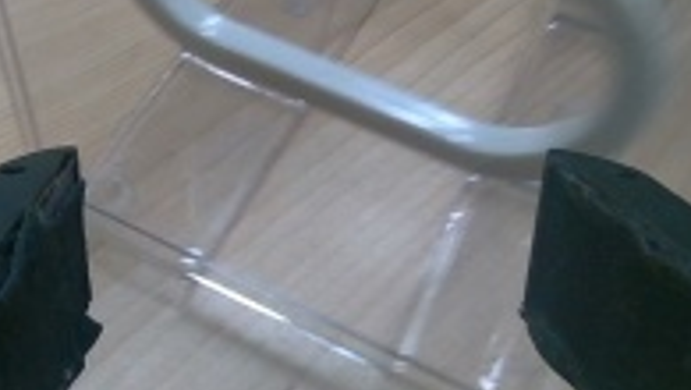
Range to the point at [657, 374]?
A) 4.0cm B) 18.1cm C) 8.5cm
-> C
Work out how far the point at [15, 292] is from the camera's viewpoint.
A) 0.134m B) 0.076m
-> B
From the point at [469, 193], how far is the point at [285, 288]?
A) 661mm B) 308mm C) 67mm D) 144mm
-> C
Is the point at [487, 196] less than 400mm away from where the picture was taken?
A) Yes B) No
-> A
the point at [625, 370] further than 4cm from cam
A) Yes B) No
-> A
